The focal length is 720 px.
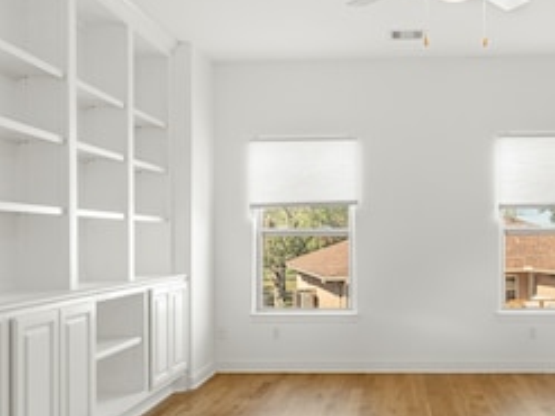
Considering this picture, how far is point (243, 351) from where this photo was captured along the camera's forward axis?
6732 millimetres

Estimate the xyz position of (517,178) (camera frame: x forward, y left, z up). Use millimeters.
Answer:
(6423, -2217, 267)

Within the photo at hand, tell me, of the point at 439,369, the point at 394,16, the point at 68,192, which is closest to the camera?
the point at 68,192

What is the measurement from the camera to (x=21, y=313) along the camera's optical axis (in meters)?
3.49

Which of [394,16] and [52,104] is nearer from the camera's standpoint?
[52,104]

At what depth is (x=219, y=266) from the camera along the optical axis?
681 centimetres

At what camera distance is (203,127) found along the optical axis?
21.4 feet

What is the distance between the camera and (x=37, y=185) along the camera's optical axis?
4337 mm

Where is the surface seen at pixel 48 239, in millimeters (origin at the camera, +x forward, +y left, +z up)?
(4307, 1292, -186)

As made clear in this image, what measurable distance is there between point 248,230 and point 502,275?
7.83ft

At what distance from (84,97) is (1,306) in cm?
202

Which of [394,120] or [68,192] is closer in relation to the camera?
[68,192]

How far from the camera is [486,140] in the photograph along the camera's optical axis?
648 cm

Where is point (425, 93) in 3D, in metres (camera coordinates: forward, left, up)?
(6.57, -1.38, 1.05)

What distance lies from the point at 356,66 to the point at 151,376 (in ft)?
10.9

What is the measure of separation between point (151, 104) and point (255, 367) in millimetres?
2534

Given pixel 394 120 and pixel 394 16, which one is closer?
pixel 394 16

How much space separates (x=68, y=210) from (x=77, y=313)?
613 millimetres

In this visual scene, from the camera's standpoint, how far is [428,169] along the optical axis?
258 inches

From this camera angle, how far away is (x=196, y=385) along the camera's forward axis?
6124 mm

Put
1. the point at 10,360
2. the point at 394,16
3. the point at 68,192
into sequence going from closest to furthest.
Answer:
the point at 10,360 → the point at 68,192 → the point at 394,16

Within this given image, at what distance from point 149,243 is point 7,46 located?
264 cm

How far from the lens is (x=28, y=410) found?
11.7 feet
